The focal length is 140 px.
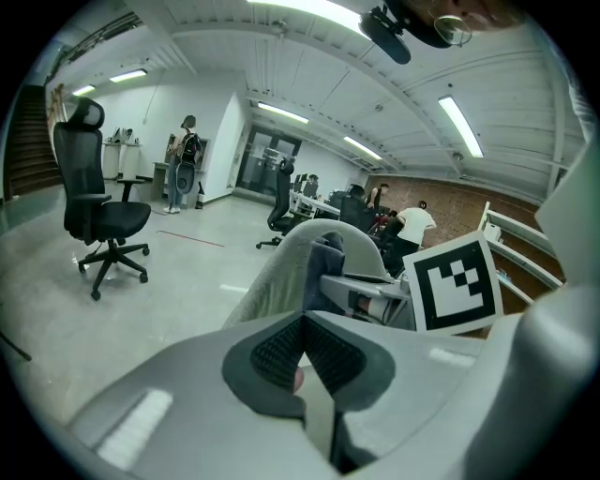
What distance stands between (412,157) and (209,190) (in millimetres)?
5006

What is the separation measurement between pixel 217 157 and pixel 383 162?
4.756 meters

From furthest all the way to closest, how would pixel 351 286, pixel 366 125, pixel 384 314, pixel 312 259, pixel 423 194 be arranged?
pixel 423 194 > pixel 366 125 > pixel 312 259 > pixel 351 286 > pixel 384 314

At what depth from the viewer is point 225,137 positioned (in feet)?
7.919

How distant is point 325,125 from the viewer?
113.88 inches

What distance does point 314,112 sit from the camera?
107.34 inches

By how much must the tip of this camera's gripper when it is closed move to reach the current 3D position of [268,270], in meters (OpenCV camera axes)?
(-0.063, -0.003, 0.121)

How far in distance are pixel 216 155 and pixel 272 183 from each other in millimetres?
2217

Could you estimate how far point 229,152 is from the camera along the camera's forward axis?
2957mm

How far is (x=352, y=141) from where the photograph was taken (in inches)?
116.19

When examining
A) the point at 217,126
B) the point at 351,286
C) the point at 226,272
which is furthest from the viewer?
the point at 217,126

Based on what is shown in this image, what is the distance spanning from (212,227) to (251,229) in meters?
0.617

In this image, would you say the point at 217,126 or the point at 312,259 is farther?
the point at 217,126

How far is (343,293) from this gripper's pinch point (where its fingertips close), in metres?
0.060

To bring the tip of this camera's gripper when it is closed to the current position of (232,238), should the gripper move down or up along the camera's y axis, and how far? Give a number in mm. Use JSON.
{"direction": "up", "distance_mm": 81}

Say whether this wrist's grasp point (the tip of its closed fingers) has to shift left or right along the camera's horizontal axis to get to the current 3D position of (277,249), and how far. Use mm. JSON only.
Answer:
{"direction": "left", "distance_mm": 52}

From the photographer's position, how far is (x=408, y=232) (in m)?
2.171

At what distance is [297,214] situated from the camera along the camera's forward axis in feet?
4.532

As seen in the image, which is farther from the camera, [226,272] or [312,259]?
[226,272]

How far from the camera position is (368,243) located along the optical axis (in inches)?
13.15

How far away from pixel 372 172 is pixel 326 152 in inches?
73.66

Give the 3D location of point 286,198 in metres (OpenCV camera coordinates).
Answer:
(-0.174, -0.490, 1.589)

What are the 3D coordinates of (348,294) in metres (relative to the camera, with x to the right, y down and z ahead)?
(0.051, 0.060, 0.146)

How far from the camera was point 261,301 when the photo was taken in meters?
0.216

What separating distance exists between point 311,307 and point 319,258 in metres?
0.081

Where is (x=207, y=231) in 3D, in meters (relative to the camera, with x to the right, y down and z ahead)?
(-1.238, -0.128, 1.672)

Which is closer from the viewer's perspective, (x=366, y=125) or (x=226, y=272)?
(x=226, y=272)
